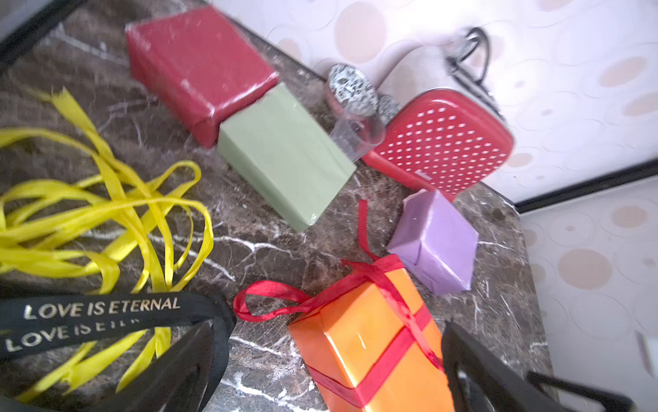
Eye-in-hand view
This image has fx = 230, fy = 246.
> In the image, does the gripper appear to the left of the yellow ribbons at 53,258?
nope
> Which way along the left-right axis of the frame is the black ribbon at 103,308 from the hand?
left
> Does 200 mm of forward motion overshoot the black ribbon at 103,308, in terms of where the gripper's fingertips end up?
yep
